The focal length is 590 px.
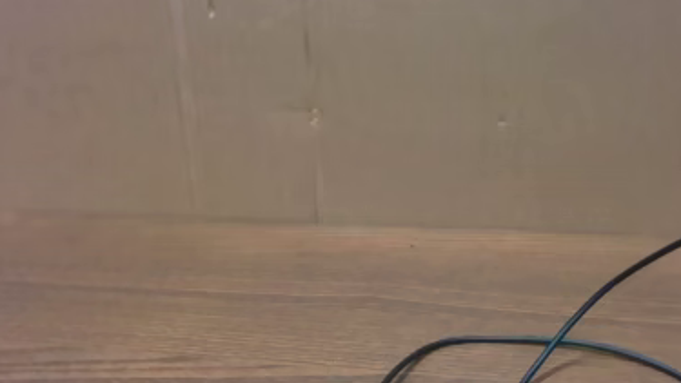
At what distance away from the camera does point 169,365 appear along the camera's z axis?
16.85 inches

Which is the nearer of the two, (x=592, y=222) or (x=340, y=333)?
(x=340, y=333)

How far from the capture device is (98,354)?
1.465 ft

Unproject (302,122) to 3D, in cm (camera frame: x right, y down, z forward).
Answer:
(-3.8, -7.1, 62.9)

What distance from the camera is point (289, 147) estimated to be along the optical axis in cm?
64.0

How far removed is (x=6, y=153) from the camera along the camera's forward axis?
28.57 inches

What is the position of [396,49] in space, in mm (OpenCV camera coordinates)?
(56, -137, 584)

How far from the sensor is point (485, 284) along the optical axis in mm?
512

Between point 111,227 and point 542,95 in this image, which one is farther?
point 111,227

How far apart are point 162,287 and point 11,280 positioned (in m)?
0.153

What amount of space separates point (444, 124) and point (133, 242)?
1.145 ft

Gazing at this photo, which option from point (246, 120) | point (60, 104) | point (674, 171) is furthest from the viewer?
point (60, 104)

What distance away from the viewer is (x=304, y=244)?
61.4 cm

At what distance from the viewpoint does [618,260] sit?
0.538 metres

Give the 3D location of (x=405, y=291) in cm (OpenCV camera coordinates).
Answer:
(5.8, 8.7, 50.7)

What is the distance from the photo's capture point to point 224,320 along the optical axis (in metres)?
0.481

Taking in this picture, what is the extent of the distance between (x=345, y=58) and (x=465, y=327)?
0.968 feet

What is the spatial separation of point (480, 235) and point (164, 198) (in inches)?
14.22

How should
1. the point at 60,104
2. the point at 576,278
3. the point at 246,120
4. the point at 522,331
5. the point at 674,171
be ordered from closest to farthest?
1. the point at 522,331
2. the point at 576,278
3. the point at 674,171
4. the point at 246,120
5. the point at 60,104

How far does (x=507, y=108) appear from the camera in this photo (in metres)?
0.575

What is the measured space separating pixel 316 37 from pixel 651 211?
0.376 metres

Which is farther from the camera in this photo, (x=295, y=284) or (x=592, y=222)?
(x=592, y=222)

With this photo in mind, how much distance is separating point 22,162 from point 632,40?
678 mm
